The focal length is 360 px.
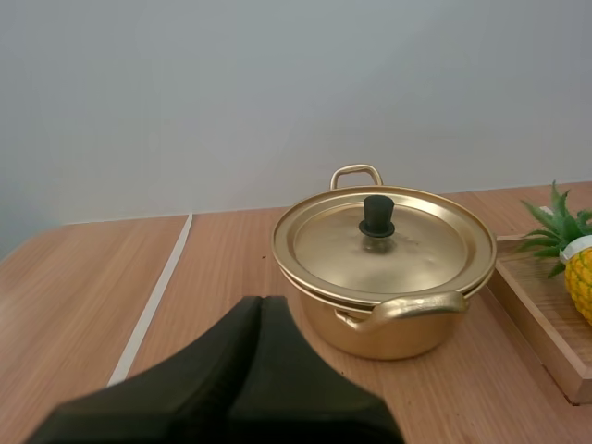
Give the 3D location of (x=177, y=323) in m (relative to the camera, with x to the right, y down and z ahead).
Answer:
(-0.112, 0.091, 0.319)

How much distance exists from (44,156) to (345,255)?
423 mm

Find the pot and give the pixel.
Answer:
(398, 327)

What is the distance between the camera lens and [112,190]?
0.484 metres

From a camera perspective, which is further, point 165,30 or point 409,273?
point 165,30

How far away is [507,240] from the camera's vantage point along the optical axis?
1.143 feet

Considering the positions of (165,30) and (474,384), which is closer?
(474,384)

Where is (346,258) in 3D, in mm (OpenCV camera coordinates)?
(32, 27, 260)

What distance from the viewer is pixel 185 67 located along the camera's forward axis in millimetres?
407

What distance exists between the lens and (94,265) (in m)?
0.411

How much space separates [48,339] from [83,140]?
250mm

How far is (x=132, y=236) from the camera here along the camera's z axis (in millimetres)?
461

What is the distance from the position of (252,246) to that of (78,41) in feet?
0.968

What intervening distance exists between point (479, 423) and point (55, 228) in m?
0.548

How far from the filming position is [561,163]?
48.2 centimetres

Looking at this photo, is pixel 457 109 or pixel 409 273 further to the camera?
pixel 457 109

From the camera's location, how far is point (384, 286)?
235mm

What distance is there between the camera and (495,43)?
404mm
